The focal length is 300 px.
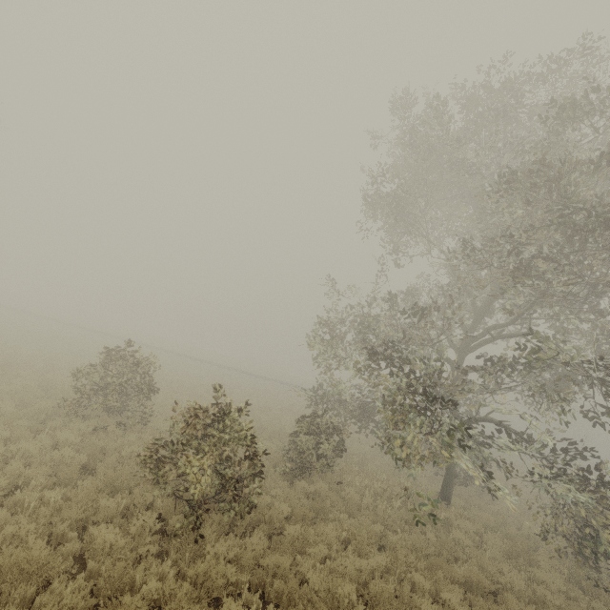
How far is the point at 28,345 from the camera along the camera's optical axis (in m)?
21.1

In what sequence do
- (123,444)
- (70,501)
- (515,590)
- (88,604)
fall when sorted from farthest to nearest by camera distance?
(123,444)
(515,590)
(70,501)
(88,604)

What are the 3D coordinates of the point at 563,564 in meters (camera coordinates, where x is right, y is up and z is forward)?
(9.02, -9.05, 10.63)

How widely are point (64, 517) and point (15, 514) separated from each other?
1218 millimetres

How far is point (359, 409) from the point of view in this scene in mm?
15492

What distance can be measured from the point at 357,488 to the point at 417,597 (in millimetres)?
4776

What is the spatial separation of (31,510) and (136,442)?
3477 mm

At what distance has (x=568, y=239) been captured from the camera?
27.3 ft

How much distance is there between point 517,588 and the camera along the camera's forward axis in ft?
26.1

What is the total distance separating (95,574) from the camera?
539 centimetres

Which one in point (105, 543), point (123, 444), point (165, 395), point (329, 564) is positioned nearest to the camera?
point (105, 543)

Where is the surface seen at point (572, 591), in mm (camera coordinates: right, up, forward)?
(7745, -8297, 8836)

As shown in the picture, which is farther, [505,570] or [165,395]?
[165,395]

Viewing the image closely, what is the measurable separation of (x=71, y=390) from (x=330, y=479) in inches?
472

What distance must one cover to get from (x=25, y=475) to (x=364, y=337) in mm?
12386

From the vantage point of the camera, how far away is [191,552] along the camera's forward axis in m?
6.36

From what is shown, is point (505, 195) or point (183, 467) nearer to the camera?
point (183, 467)

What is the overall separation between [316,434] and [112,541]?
24.2 ft

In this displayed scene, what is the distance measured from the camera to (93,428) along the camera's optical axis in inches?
426

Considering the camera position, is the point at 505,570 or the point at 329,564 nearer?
the point at 329,564

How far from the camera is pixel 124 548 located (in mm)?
5828

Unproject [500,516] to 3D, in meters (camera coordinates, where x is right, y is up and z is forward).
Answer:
(7.91, -8.53, 12.32)

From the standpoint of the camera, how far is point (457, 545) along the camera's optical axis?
32.4 feet
